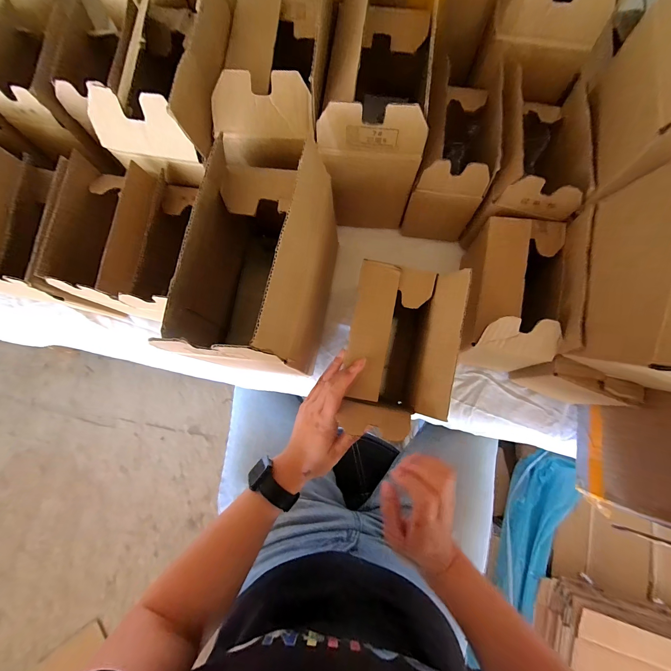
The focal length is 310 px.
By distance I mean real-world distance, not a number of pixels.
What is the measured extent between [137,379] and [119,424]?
7.79 inches

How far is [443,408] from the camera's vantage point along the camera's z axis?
326 mm

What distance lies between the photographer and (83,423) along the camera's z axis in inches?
44.31

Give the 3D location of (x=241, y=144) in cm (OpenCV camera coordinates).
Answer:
(-12.1, -24.5, 39.4)

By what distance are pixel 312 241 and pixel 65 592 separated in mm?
1403

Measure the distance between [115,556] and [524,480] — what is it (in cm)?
124.4

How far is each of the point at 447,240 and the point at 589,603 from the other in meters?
0.69

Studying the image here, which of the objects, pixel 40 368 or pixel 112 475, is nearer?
pixel 112 475

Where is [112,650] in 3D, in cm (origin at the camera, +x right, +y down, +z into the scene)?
(-19.2, 27.2, 26.5)

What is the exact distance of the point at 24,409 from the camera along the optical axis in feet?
4.12

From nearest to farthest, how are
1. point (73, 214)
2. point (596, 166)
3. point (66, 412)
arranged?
point (596, 166)
point (73, 214)
point (66, 412)

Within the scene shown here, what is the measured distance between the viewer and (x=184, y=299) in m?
0.32

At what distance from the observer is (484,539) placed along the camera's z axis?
20.29 inches

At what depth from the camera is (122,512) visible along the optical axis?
1.05m

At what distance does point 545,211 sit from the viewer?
14.92 inches

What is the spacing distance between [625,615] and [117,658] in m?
0.77

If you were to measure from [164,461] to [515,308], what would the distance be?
46.12 inches

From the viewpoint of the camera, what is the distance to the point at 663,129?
272 millimetres

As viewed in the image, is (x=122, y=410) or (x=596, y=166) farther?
(x=122, y=410)

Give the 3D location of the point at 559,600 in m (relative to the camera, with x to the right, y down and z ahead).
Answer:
(0.406, 0.482, 0.558)

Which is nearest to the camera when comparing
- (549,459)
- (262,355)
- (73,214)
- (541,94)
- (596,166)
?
(262,355)

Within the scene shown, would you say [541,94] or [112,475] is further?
[112,475]

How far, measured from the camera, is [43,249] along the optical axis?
370 millimetres
